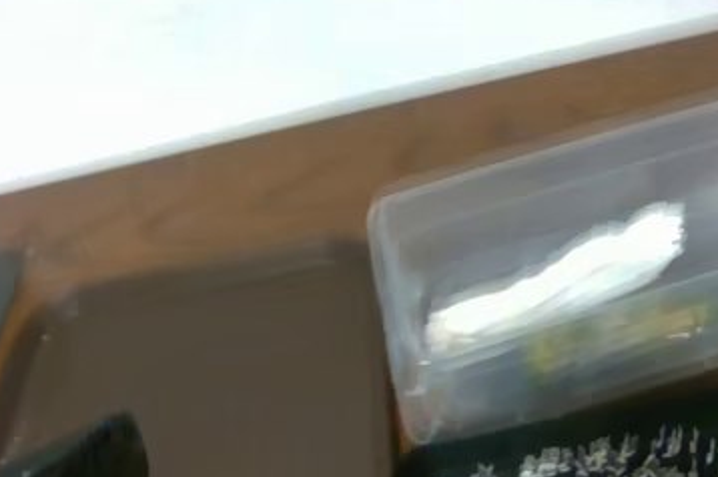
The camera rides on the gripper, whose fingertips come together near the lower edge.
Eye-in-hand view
gripper tip distance to the white napkin at 562,279	378 millimetres.
